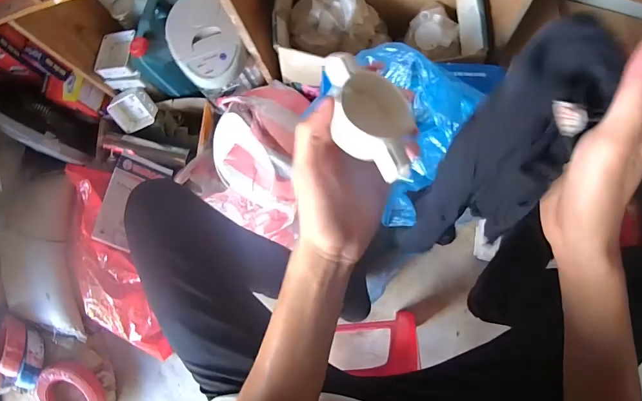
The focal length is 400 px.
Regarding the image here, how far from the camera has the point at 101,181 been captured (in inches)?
37.43

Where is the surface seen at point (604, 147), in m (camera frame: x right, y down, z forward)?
(0.144, -0.027, 0.163)

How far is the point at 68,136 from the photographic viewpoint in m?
1.106

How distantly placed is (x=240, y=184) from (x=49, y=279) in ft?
2.609

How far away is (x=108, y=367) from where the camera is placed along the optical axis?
1.150 m

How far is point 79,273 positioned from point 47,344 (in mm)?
334

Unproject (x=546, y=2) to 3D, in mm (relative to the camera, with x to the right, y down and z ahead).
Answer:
(476, -430, 676)

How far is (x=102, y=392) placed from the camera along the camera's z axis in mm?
1032

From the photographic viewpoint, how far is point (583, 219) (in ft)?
0.614

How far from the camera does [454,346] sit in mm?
970

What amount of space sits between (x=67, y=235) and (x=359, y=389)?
99.9cm

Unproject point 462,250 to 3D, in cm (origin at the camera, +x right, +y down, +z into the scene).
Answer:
(38.7, 13.9, 104.2)

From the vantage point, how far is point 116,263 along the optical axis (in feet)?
3.148

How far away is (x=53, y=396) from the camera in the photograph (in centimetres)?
97.4

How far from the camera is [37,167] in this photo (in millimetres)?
1086
